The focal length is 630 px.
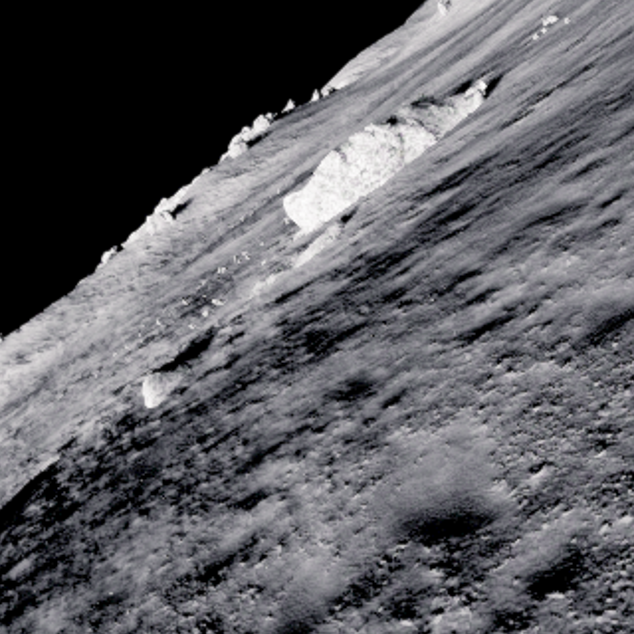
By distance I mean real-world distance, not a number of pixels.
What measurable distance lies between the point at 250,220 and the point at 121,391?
29232 mm

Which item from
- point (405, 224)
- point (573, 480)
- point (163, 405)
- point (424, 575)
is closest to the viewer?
point (573, 480)

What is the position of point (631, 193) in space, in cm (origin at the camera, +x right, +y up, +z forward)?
(428, 169, 795)

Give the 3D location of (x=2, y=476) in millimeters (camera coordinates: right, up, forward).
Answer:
(-13278, -6707, 31028)

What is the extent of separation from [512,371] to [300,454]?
345cm

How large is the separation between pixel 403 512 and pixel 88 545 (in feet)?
26.4

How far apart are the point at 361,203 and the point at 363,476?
18143 mm

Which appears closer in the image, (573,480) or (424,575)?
(573,480)

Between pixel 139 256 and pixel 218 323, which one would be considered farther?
pixel 139 256

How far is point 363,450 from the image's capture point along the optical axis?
25.2 feet

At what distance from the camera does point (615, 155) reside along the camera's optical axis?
9492 millimetres

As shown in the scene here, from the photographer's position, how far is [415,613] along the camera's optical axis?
4.98m

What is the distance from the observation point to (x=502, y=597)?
4418mm

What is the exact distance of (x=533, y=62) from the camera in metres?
23.9

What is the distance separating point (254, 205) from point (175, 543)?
57948 millimetres

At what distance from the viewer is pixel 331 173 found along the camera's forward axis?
24743mm

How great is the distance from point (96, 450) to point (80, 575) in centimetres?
954

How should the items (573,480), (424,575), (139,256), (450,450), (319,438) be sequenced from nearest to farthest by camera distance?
(573,480), (424,575), (450,450), (319,438), (139,256)

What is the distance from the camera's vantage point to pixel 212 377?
17131 mm

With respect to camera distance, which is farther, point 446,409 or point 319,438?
point 319,438

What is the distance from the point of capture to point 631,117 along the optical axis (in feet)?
34.2

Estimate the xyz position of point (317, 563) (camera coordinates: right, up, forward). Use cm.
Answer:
(7, -237, 650)

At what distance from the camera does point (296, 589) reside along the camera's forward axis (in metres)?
6.43
